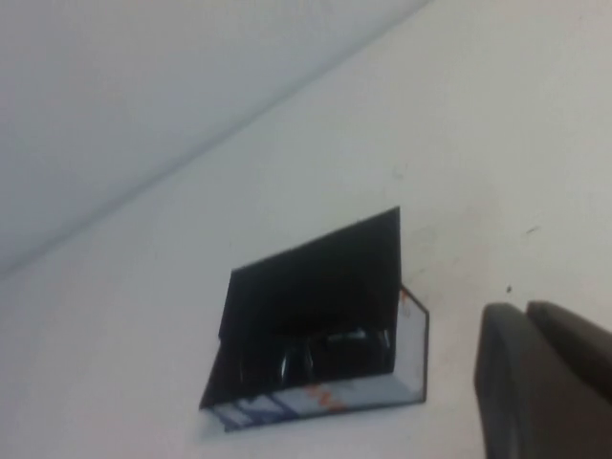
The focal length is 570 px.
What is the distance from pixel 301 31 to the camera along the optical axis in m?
0.685

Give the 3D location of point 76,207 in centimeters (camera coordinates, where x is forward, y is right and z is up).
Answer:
(87.8, -33.5, 4.4)

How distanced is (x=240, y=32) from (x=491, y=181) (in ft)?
1.278

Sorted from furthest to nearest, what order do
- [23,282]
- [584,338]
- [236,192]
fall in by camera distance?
[23,282], [236,192], [584,338]

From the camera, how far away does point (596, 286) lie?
1.038ft

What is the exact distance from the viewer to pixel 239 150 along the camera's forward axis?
73.0 centimetres

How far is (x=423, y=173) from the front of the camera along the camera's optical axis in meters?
0.472

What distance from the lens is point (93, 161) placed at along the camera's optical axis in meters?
0.813

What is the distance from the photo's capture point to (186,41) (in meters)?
0.685

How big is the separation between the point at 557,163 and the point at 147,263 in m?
0.474

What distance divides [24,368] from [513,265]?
625 mm

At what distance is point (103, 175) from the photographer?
2.734 feet

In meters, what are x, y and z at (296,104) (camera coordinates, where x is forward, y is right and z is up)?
(0.708, -0.001, 0.162)

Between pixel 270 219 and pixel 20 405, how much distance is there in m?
0.373

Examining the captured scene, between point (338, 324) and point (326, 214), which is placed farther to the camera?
point (326, 214)

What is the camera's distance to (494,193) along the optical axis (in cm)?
40.9

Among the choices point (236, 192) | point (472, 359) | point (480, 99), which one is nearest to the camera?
point (472, 359)

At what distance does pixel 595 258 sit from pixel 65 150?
0.691 m

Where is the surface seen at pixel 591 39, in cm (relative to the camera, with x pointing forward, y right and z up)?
(44.6, 22.6, 15.1)

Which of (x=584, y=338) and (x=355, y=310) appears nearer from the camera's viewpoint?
(x=584, y=338)

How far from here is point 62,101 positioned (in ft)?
2.437

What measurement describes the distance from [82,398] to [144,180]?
1.145ft

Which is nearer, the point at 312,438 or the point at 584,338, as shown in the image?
the point at 584,338
